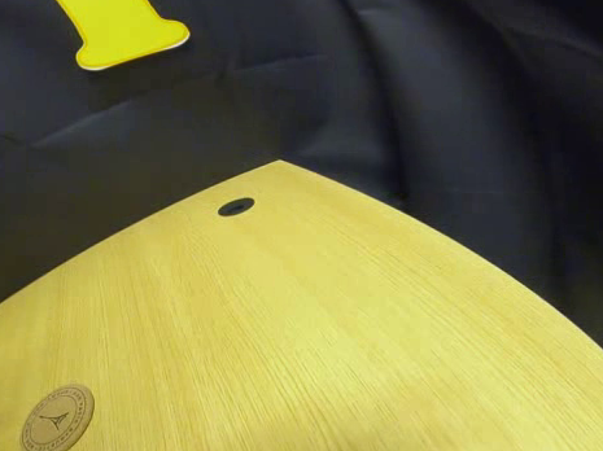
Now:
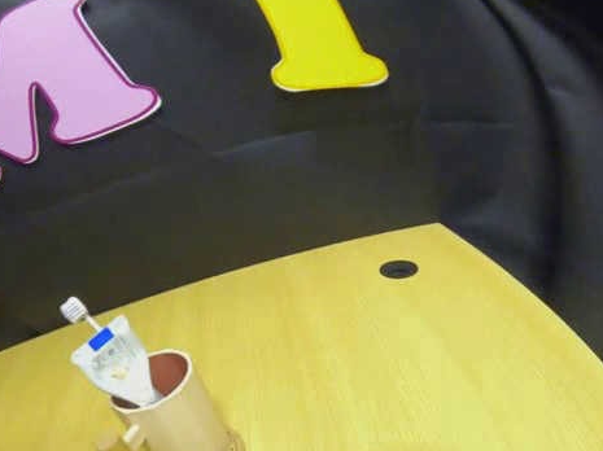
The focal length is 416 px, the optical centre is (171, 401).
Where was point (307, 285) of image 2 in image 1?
[151, 246]
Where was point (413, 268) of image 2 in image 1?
[249, 203]
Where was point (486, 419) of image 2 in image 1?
[333, 325]
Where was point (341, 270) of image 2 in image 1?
[187, 223]
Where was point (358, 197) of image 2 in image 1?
[189, 153]
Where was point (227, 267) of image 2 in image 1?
[78, 248]
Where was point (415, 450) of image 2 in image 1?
[260, 371]
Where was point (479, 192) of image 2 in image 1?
[310, 122]
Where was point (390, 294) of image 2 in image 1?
[237, 236]
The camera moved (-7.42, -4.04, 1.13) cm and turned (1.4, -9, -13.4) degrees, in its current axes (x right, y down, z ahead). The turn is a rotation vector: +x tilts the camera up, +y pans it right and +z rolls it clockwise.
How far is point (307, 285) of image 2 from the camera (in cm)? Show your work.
Match in image 1: (151, 246)
Lens distortion: too large to triangulate
Depth ≈ 53.5 cm
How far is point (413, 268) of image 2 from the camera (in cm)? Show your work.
Match in image 1: (249, 203)
Lens distortion: too large to triangulate
Depth ≈ 46.6 cm
